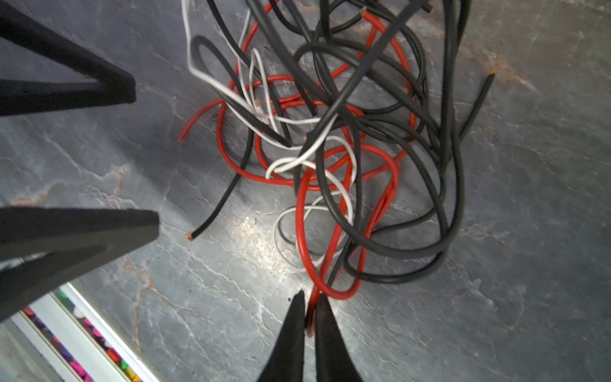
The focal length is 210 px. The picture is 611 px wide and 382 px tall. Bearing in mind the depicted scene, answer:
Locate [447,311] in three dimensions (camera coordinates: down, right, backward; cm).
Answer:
(7.4, 8.6, -13.3)

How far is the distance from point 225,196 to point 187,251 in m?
0.047

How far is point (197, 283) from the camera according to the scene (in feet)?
0.493

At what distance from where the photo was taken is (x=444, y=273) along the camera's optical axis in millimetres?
133

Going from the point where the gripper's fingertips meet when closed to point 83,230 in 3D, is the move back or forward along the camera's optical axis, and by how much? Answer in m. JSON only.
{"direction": "back", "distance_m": 0.029}

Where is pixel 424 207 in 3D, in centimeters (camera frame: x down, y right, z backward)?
(1.4, 7.2, -13.3)

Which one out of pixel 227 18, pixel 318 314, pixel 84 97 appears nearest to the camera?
pixel 318 314

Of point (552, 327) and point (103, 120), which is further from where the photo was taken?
point (103, 120)

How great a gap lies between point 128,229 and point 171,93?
110 mm

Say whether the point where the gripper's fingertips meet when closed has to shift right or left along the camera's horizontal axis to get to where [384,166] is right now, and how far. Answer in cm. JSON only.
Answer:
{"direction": "right", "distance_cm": 4.8}

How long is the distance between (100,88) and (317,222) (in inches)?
5.53

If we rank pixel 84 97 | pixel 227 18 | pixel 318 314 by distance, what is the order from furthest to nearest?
pixel 227 18 → pixel 84 97 → pixel 318 314

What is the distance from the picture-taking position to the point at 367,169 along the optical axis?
136mm

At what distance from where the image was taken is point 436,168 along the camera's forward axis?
0.132 m

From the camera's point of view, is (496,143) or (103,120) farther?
(103,120)

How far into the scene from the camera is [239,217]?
5.75 inches

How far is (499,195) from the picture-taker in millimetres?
129

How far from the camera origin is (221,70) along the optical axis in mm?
146

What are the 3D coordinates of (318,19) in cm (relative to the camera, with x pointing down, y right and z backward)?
(-9.9, 0.6, -13.8)

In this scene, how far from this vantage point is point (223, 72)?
0.477 feet

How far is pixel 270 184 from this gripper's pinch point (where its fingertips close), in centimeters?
7.4

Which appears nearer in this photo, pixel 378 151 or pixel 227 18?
pixel 378 151

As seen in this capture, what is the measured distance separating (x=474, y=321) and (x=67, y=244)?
0.648 feet

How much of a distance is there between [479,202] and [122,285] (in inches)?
9.81

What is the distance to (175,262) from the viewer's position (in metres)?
0.152

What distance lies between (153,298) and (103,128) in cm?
12.2

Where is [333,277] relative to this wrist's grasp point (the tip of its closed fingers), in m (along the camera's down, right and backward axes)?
(0.005, 0.017, -0.041)
